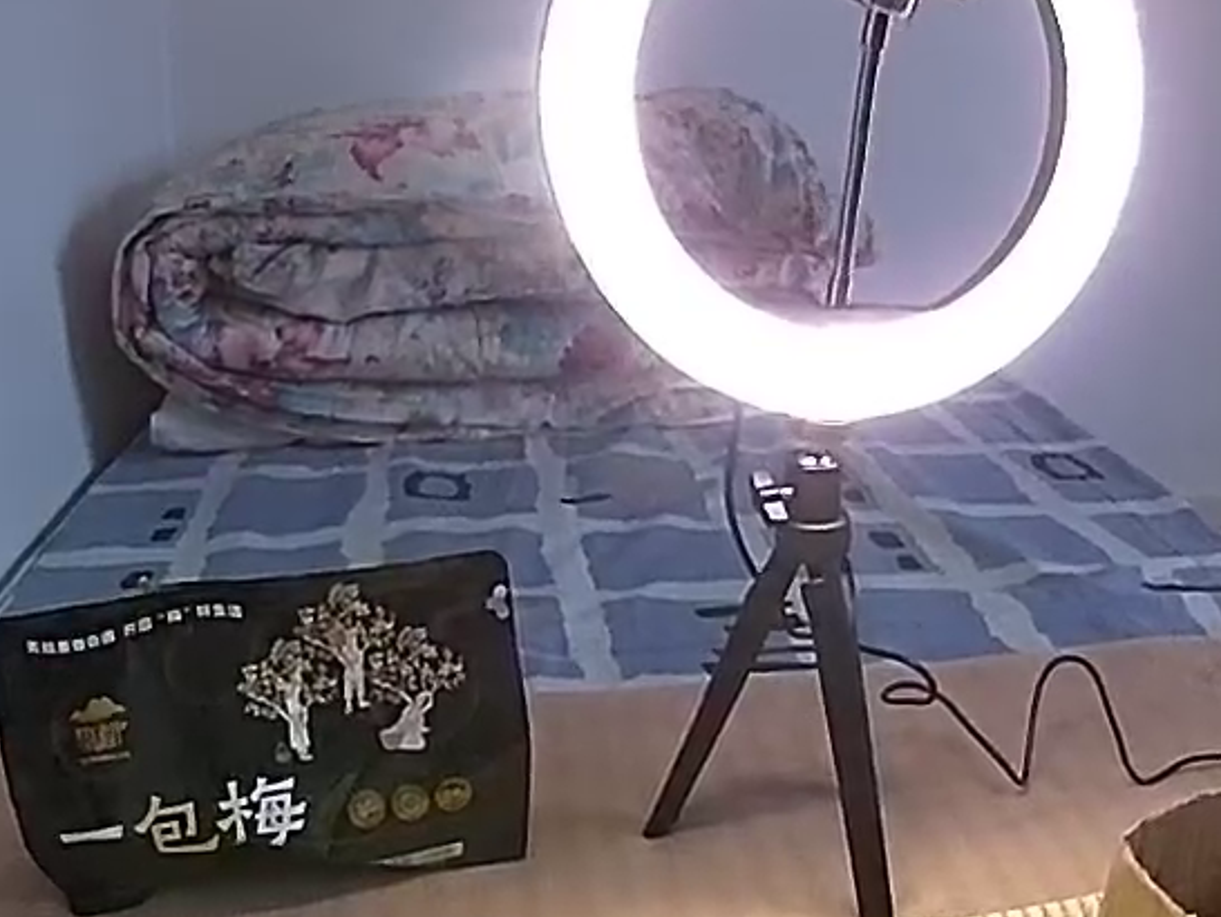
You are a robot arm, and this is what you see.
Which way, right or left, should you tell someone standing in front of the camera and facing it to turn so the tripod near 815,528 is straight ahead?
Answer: left
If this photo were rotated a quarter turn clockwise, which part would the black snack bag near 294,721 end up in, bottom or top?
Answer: top
